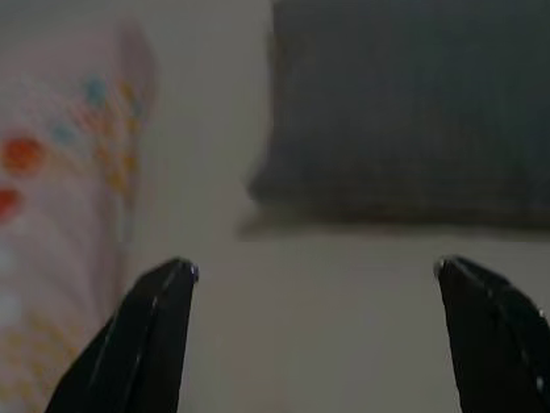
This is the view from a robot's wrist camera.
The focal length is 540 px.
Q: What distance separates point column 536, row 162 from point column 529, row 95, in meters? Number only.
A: 0.047
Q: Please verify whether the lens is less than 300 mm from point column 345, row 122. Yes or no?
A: No.
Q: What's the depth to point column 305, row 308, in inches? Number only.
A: 15.8
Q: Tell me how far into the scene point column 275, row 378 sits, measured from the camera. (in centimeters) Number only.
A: 37.2
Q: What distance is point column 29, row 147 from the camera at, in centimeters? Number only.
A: 40.0
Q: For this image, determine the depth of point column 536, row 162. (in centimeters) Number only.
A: 35.4
